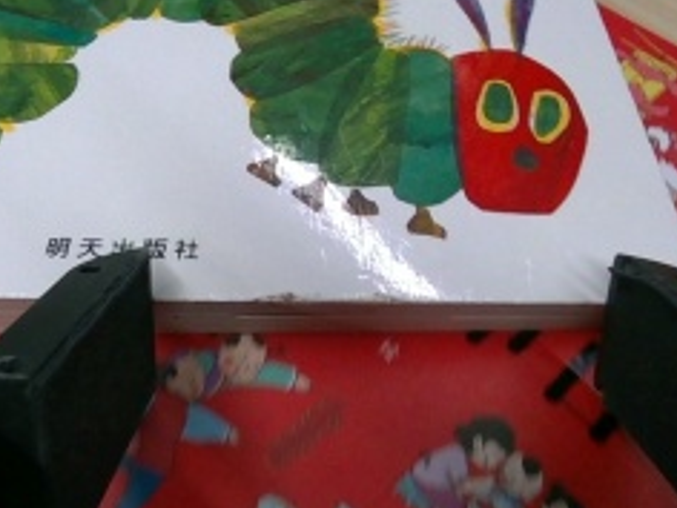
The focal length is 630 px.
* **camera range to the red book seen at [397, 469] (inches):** 3.9
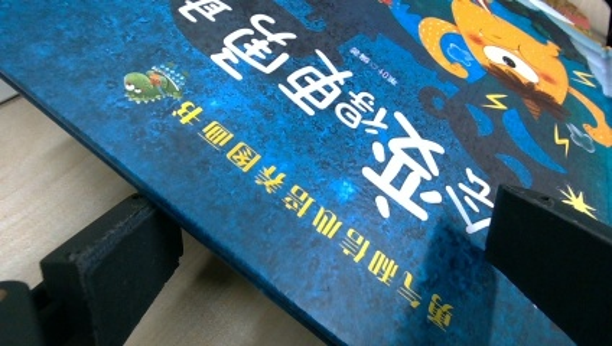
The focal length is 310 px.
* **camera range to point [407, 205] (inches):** 3.6
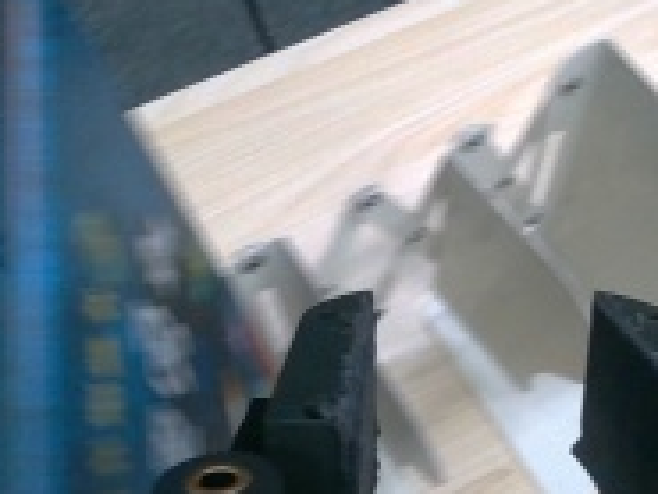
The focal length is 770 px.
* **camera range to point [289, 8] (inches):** 57.7
